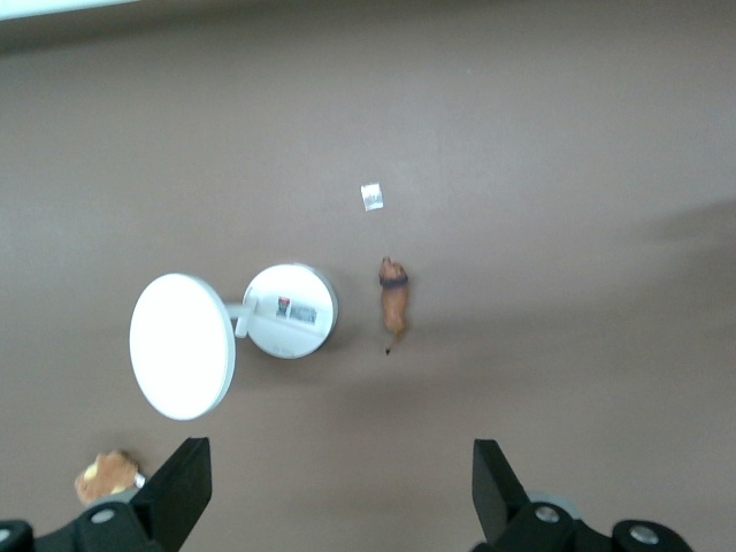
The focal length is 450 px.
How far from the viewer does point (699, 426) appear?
56.3 cm

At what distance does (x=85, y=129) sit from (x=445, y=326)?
1.801 ft

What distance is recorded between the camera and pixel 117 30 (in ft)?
1.897

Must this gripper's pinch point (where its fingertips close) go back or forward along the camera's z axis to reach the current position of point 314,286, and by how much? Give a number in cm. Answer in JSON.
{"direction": "forward", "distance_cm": 39.1}

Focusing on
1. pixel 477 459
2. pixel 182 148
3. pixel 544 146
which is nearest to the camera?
pixel 477 459

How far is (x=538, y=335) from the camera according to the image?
0.570 metres

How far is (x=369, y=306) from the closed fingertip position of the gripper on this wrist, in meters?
0.423

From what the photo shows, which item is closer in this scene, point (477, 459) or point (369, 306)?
point (477, 459)

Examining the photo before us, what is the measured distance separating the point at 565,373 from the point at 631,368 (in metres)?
0.083

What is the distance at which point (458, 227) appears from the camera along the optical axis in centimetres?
56.7

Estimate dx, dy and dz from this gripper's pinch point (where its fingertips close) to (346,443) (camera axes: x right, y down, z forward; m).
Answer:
(-0.024, 0.159, 0.441)

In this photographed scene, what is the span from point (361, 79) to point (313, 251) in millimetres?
225

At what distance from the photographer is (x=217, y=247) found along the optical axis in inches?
23.44

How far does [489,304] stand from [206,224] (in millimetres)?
387

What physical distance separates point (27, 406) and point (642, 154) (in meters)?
0.902

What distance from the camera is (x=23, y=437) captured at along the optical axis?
0.647 metres

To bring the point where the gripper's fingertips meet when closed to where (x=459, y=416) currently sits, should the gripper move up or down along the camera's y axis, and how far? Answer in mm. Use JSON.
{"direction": "down", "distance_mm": 117}

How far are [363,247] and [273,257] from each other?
121mm

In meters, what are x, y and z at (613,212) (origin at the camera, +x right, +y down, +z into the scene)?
(0.300, -0.085, 0.549)

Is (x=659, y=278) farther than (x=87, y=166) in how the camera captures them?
No

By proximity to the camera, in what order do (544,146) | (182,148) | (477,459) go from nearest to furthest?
1. (477,459)
2. (544,146)
3. (182,148)

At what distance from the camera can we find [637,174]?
542 millimetres

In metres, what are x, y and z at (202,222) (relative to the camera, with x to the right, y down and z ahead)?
(-0.225, -0.078, 0.594)

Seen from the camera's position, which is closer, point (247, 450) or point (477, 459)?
point (477, 459)

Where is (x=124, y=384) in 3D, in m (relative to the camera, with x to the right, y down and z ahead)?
(-0.349, 0.147, 0.626)

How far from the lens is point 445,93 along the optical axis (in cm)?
55.2

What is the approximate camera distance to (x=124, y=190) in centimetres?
59.9
